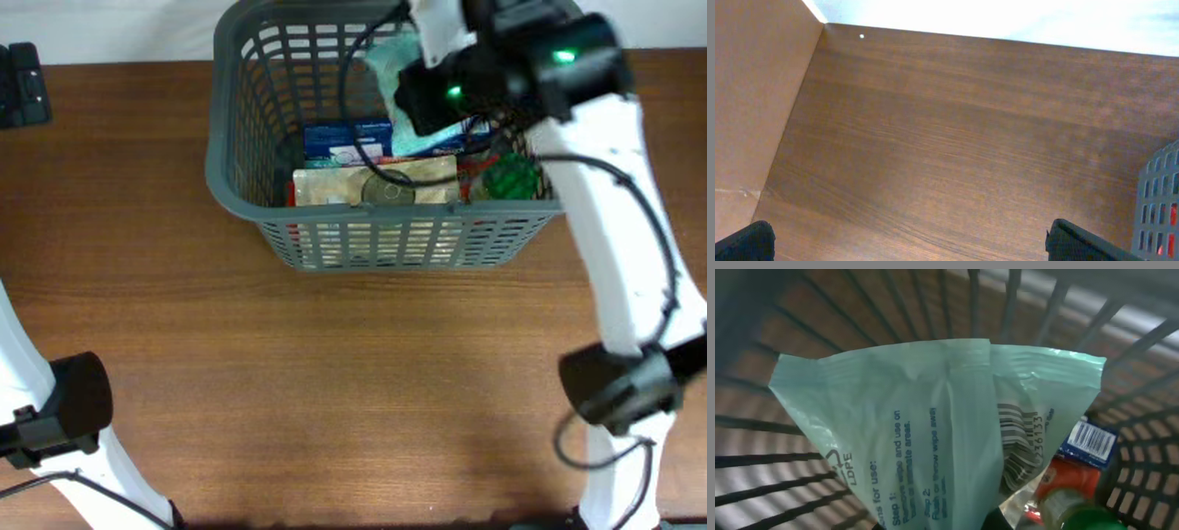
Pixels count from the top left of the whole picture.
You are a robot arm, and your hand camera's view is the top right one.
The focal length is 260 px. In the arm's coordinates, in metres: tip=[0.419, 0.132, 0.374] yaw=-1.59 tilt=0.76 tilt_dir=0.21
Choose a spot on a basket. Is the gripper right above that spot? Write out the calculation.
Basket: at (1159, 207)
Where the gripper would land: (966, 221)
Error right in the picture ≈ 0.255 m
Error up in the picture ≈ 0.021 m
Picture right, in the arm's axes = (cos(yaw), sin(yaw)) = (cos(-1.59), sin(-1.59)) = (-0.019, -1.000)
Picture up, in the arm's axes = (-sin(yaw), cos(yaw)) = (1.000, -0.019)
Move = error right × picture right + error up × picture up = 0.255 × (-0.019, -1.000) + 0.021 × (1.000, -0.019) = (0.016, -0.255) m
Target = tip + move = (0.419, 0.132) + (0.016, -0.255) = (0.435, -0.123) m
Length of the move = √(0.016² + (-0.255)²) = 0.256 m
Lined up (within 0.02 m)? 0.256 ≥ 0.02, so no
